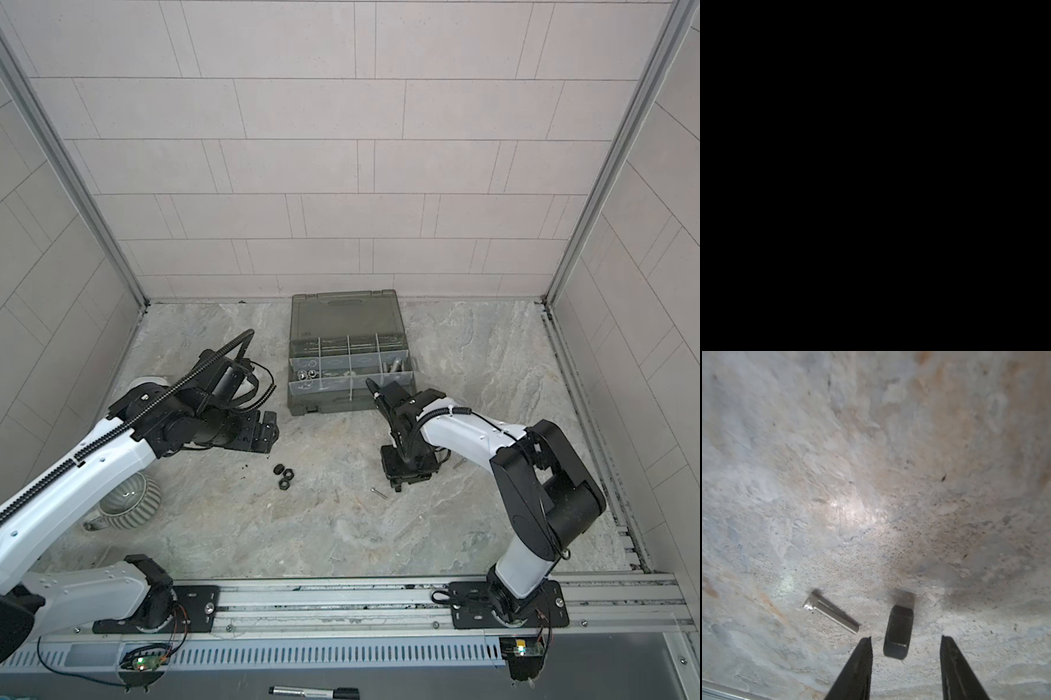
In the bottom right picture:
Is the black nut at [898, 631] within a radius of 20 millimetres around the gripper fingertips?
yes
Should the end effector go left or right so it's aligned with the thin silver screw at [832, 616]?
left
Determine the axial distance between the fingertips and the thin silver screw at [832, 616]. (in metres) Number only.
0.022
